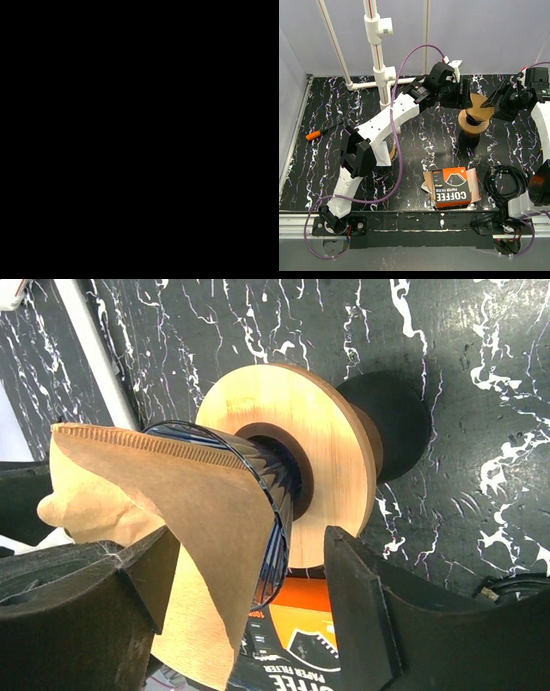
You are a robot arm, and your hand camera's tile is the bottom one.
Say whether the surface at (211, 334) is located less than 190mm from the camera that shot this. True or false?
false
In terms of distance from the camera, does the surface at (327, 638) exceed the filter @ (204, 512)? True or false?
true
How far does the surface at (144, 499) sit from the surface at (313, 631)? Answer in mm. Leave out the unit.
290
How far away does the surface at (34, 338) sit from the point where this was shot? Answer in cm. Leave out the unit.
61.2
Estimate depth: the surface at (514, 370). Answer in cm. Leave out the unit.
24.8
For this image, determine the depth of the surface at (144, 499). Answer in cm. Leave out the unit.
12.6
